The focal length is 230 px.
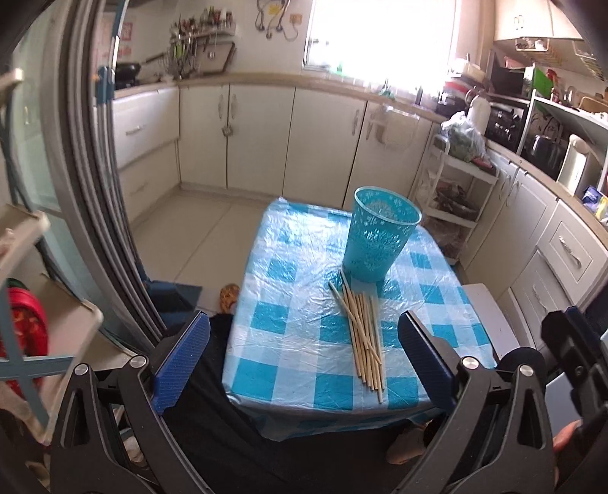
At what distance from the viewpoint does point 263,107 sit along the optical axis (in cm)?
106.7

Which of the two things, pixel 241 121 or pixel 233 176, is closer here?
pixel 241 121

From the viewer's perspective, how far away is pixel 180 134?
1.195 metres

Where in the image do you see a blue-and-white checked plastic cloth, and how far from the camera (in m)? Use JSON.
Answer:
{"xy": [289, 323], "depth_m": 0.364}

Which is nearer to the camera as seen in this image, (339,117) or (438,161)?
(438,161)

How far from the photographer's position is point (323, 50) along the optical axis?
122.6cm

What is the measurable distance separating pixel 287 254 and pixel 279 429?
1.145ft

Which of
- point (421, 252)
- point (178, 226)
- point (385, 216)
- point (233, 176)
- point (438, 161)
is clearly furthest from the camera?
point (233, 176)

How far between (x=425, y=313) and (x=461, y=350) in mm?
111

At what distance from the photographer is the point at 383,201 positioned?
0.463 metres

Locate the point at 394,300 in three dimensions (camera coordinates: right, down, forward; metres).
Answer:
(0.185, 0.106, 0.433)

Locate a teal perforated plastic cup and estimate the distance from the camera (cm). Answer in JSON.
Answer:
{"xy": [380, 239], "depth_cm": 39.1}

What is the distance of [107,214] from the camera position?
0.276 metres

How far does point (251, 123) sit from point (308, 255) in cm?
97.9

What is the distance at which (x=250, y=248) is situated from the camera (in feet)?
3.675

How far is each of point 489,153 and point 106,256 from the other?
156.5 centimetres

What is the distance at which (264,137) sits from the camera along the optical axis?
1.173m

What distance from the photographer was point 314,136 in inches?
44.63

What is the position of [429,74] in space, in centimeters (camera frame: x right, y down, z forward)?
(93.6, -126.9, 116.9)
